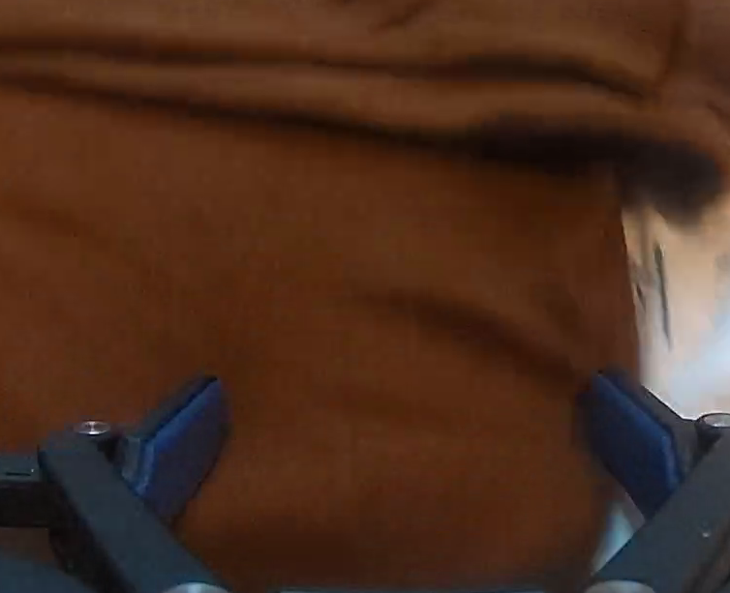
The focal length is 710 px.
The spot at column 675, row 416 has a depth from the camera of 103 mm.
The distance from the camera to the spot at column 468, row 459 comes out to 138 mm.
Along the camera's viewing axis, the spot at column 644, row 272 is 163 mm out.
Of the two, the spot at column 278, row 143 and the spot at column 149, row 301, the one nearest the camera is the spot at column 149, row 301.
The spot at column 510, row 174 has a depth from the camera of 184 mm.
In camera coordinates, the spot at column 273, row 333 has a depth of 163 mm.
